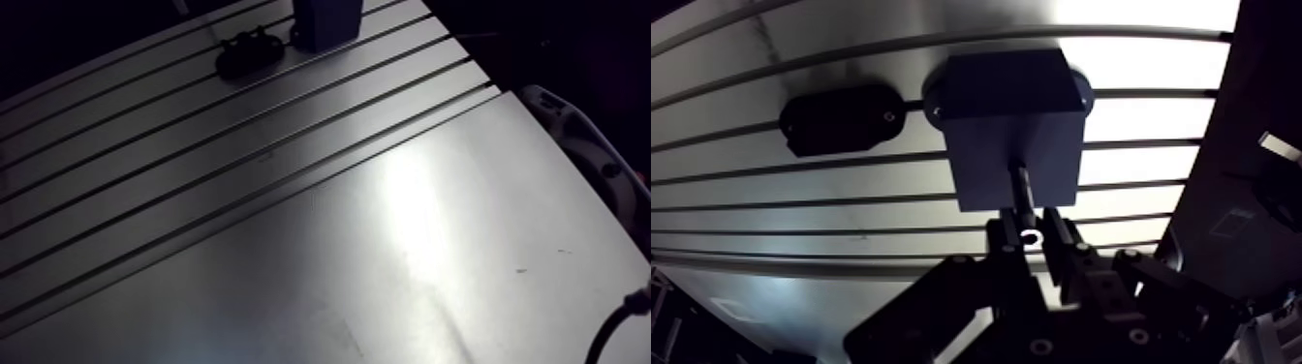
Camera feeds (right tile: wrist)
### Is the black fixture located at (840, 117)'s width under 27 millimetres? Yes or no?
No

### What depth does the camera see the black fixture located at (840, 117) at?
255 millimetres

